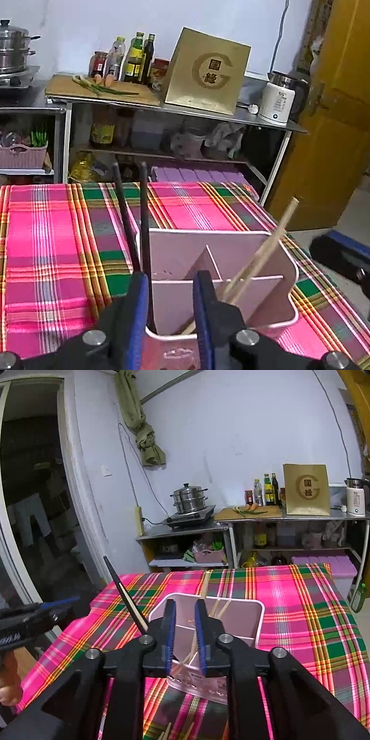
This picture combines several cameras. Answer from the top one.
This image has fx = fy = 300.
From this vantage point, how far off is point (313, 343)? Give it in m. Leave out the unit.
Answer:
0.34
What's the camera's distance to point (234, 30)? Give it in m. Leave out the unit.
Answer:
1.47
What's the depth to point (334, 68)? Give it in m. Leave out the unit.
Answer:
1.33
In terms of distance to the camera, which is greater: point (369, 57) or point (166, 260)?
Answer:
point (369, 57)
Need depth of point (198, 8) from the camera. Give it in m. Leave out the unit.
Answer:
1.35
